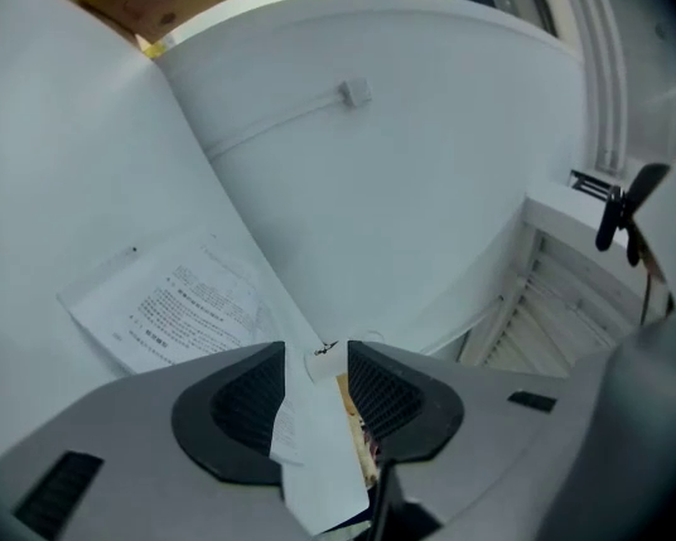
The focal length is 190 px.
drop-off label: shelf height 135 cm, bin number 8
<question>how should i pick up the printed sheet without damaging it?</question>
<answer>grip it gently near an edge and lift slowly so it doesn't crease or tear.</answer>
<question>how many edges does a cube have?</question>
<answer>twelve edges</answer>
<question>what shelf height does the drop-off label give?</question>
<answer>135 cm</answer>
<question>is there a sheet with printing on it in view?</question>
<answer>yes, there is</answer>
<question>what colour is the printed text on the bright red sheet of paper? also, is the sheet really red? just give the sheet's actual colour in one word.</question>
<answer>white</answer>
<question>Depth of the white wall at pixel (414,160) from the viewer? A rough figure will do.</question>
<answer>26 inches</answer>
